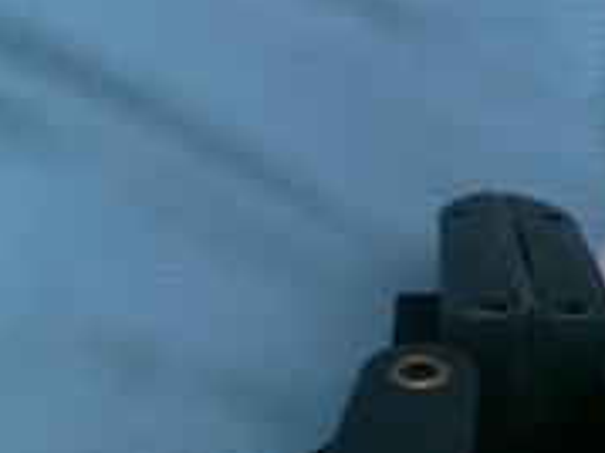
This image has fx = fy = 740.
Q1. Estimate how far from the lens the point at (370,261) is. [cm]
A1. 11.3 centimetres

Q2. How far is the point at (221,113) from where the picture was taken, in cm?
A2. 12.5 centimetres

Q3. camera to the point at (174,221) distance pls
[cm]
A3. 11.8 centimetres

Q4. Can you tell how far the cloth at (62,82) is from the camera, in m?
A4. 0.129 metres

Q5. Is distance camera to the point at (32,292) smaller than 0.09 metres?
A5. No

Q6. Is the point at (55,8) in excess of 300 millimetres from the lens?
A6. No

